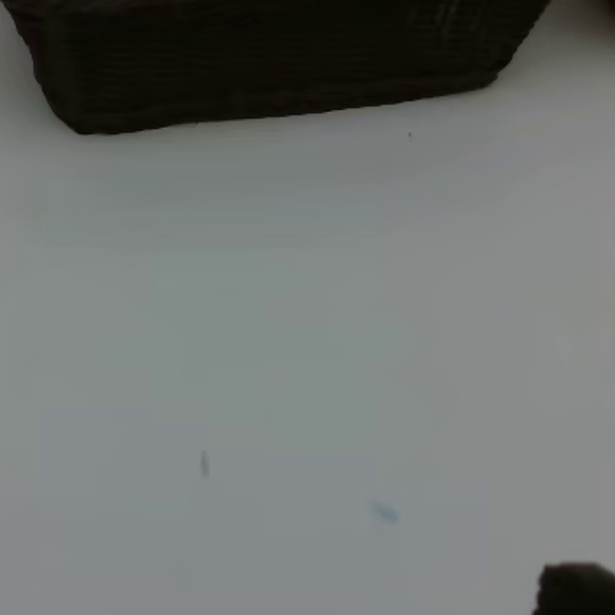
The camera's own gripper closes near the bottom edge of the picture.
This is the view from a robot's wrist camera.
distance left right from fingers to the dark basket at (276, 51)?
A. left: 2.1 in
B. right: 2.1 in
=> B
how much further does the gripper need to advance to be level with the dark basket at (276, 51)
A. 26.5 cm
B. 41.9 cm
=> B
